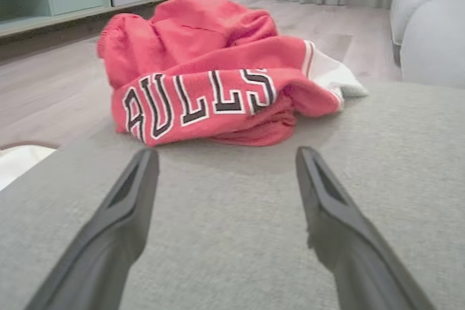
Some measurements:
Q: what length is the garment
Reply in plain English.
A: The true length of the garment, not its pixel size, is 10.4 inches.
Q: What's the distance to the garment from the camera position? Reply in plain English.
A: The image puts the garment at a depth of 11.6 inches.
